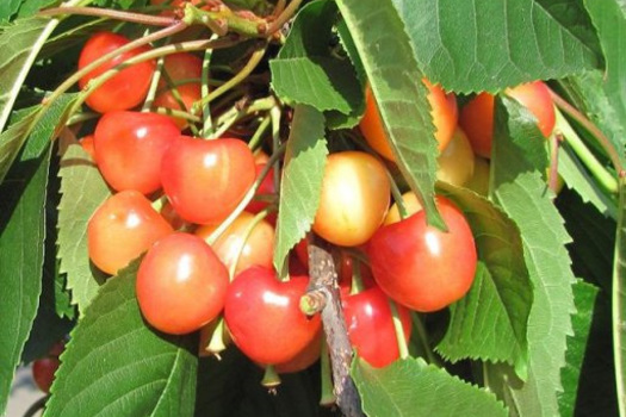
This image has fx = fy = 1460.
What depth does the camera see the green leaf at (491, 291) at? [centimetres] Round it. ~34 cm
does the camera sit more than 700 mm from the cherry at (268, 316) No
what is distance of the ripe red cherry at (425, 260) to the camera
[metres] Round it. ~0.33 m
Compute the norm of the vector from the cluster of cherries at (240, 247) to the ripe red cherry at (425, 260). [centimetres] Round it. ~5 cm
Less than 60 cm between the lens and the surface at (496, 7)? Yes
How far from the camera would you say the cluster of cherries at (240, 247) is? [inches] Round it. ~14 in
